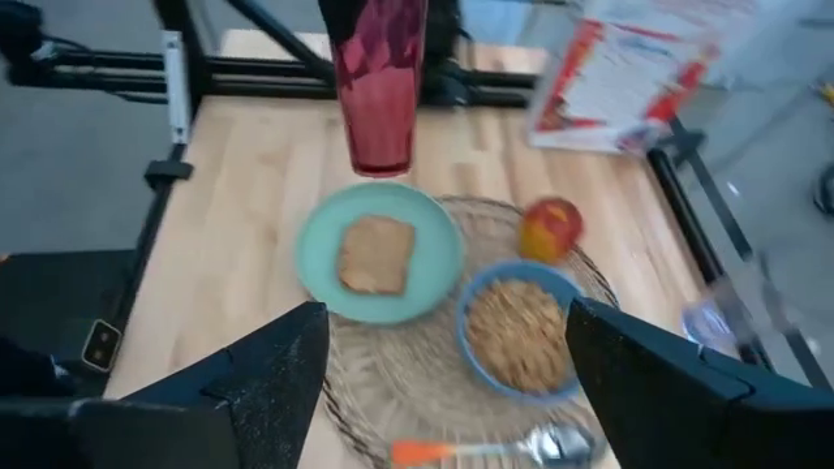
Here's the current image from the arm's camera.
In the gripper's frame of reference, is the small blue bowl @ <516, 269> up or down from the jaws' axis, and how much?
144 mm down

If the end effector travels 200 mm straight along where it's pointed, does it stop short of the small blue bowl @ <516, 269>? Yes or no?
Yes

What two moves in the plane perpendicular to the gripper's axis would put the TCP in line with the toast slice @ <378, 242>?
55 mm to the left, 135 mm down

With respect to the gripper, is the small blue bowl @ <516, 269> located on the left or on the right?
Right

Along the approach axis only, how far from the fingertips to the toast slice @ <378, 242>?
Around 392 mm

